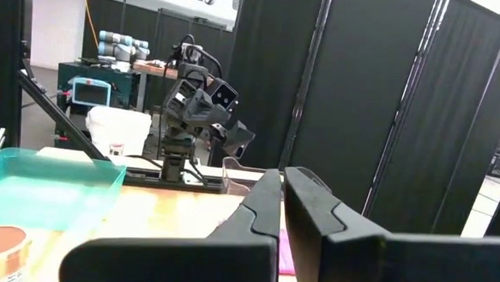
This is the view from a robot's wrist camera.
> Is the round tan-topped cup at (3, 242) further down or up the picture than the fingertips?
The round tan-topped cup at (3, 242) is further down in the picture.
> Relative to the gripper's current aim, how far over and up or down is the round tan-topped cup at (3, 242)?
Needs 28.2 centimeters to the left and 16.1 centimeters down to point at the round tan-topped cup at (3, 242).
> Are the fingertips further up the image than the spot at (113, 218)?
Yep.
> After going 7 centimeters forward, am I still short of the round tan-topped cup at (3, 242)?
Yep.
